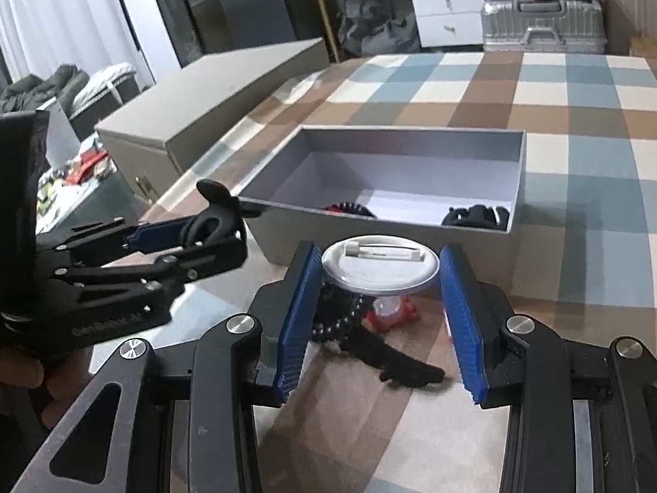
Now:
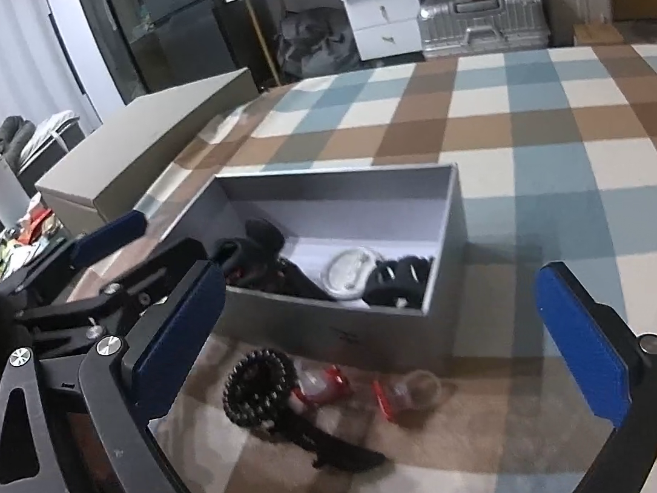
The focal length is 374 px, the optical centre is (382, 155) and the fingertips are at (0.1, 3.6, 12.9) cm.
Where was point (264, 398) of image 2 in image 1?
[342, 316]
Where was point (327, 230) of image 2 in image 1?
[403, 183]
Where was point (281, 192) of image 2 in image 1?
[363, 146]
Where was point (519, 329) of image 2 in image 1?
[565, 280]
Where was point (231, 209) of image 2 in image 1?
[312, 160]
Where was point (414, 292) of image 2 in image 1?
[493, 224]
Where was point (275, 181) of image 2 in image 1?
[359, 135]
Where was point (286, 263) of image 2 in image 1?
[362, 210]
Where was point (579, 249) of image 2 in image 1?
[618, 223]
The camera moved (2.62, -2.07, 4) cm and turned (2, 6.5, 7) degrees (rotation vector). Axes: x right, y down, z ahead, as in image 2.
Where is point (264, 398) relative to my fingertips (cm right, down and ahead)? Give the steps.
In image 1: (342, 316)
Lens distortion: too large to triangulate
Estimated depth ~ 15.4 cm
Right of the camera ~ -6.0 cm
Down from the camera ~ 12.4 cm
Offset = (right, down, depth) - fingertips = (-6.0, 12.4, 15.4) - (0.1, 3.6, 12.9) = (-6.1, 8.8, 2.5) cm
Between the fingers? no
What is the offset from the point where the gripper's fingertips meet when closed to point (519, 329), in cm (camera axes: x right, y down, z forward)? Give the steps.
In image 1: (565, 280)
Lens distortion: too large to triangulate
Estimated depth ~ 17.4 cm
Right of the camera ~ 7.3 cm
Down from the camera ~ 9.2 cm
Offset = (right, down, depth) - fingertips = (7.3, 9.2, 17.4) - (0.1, 3.6, 12.9) = (7.2, 5.6, 4.5) cm
Between the fingers? no
